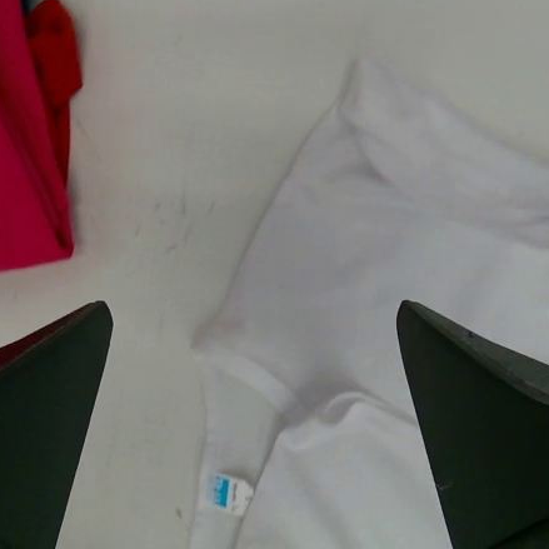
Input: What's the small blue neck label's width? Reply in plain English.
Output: Probably around 2.8 centimeters.
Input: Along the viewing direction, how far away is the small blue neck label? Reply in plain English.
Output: Estimated at 31.8 centimeters.
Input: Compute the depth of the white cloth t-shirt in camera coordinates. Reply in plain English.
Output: 29.1 centimeters.
